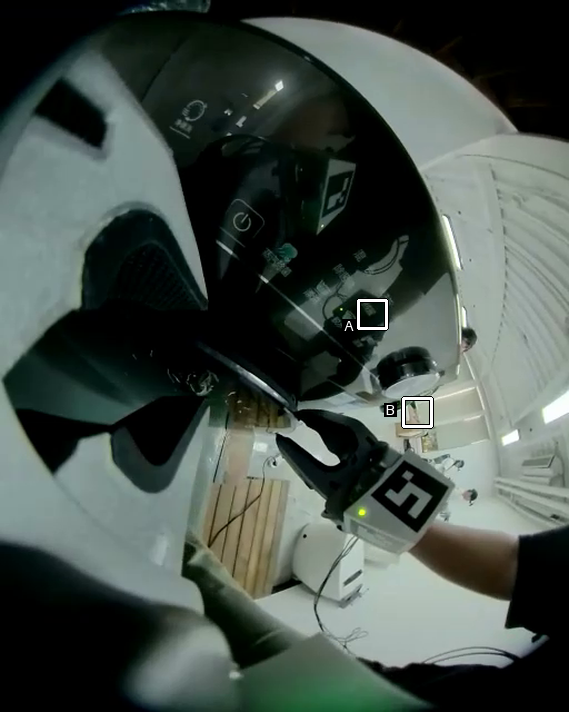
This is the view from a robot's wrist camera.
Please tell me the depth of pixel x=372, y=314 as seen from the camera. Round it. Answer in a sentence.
The camera sees pixel x=372, y=314 at a depth of 11 centimetres.
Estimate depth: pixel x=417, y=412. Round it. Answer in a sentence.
The z-distance from the camera to pixel x=417, y=412 is 394 centimetres.
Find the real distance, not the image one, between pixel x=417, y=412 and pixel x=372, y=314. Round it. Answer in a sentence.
distance from pixel x=417, y=412 to pixel x=372, y=314 is roughly 551 centimetres
